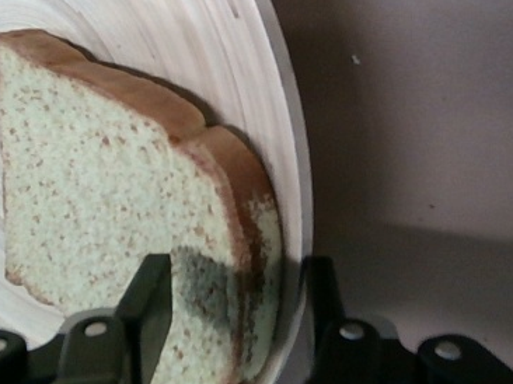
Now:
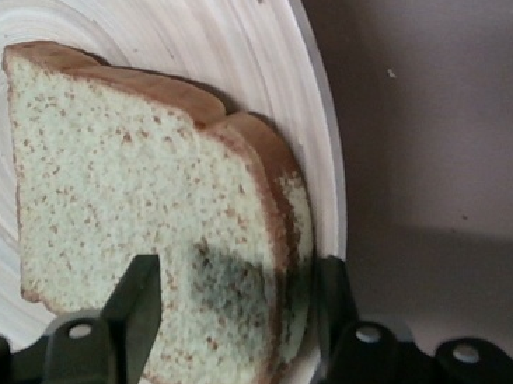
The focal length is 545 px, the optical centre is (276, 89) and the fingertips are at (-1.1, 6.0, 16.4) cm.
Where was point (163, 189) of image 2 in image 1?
[137, 197]
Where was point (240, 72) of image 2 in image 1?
[217, 81]
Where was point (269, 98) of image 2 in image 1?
[244, 113]
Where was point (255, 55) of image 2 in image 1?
[231, 67]
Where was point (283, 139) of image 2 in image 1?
[257, 156]
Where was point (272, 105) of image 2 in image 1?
[246, 120]
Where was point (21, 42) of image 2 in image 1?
[9, 30]
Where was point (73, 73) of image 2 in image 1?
[57, 70]
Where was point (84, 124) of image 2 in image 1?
[66, 121]
